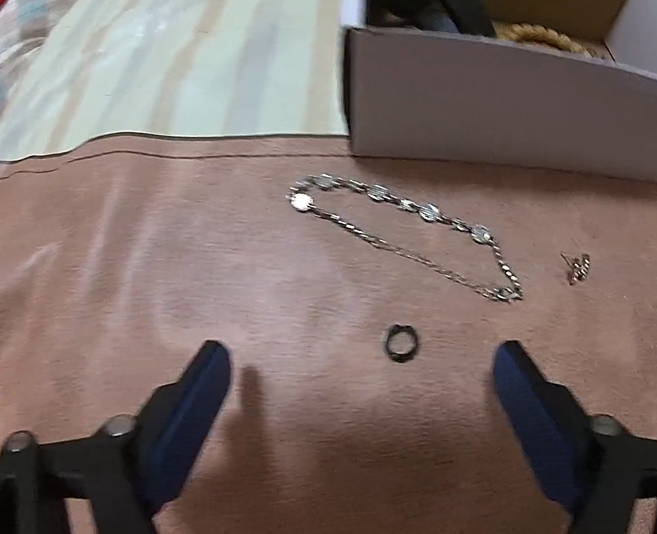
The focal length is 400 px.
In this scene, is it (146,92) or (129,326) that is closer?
(129,326)

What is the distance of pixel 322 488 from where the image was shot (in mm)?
123

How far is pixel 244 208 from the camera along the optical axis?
0.519 ft

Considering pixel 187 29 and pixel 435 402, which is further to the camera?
pixel 187 29

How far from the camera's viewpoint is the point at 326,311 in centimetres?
14.3

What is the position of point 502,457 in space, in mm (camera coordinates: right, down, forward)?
(61, 71, 121)

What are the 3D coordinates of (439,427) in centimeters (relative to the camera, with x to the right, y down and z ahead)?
(3.8, 5.7, 12.7)

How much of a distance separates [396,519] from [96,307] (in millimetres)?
143

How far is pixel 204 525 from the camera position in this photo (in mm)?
119

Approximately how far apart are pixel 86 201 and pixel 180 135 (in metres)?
0.057

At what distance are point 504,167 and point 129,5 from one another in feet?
0.922

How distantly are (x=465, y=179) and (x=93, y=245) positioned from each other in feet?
0.550

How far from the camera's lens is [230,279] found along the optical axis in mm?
149

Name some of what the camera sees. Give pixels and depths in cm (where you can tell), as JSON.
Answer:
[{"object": "silver chain bracelet", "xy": [409, 238]}, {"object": "small earring", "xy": [576, 267], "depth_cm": 13.9}]

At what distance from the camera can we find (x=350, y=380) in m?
0.135

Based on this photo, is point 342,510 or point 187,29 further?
point 187,29

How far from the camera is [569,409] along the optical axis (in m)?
0.075

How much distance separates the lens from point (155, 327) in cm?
14.4
